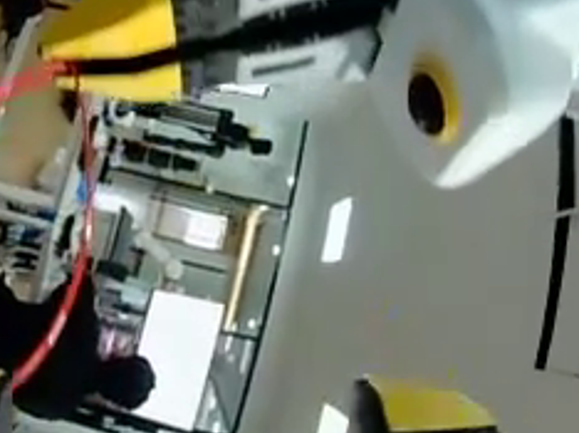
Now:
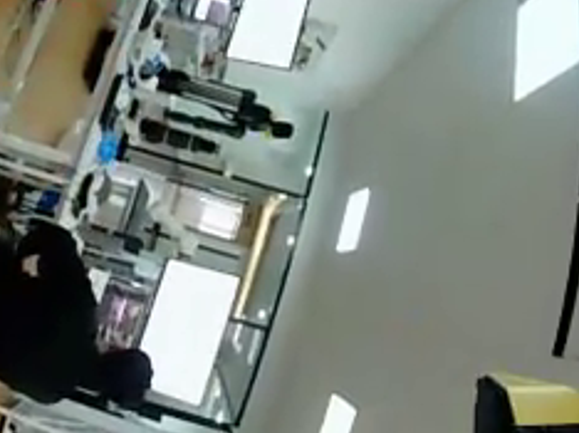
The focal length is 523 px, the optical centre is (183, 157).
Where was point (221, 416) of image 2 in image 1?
[217, 428]
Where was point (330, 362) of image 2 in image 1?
[320, 372]
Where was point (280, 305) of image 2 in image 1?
[269, 315]
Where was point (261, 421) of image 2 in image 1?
[256, 432]
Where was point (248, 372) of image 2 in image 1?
[241, 382]
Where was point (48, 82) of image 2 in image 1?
[26, 115]
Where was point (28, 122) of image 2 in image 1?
[9, 156]
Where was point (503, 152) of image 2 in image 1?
hidden
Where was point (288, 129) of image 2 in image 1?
[267, 146]
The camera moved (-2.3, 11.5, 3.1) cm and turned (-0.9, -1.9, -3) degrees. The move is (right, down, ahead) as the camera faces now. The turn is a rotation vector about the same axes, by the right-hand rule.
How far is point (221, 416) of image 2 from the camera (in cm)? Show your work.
In image 1: (217, 428)
Lens distortion: too large to triangulate
Estimated depth: about 569.3 cm
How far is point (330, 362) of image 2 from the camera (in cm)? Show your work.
In image 1: (320, 372)
Lens distortion: too large to triangulate
Estimated depth: about 408.1 cm
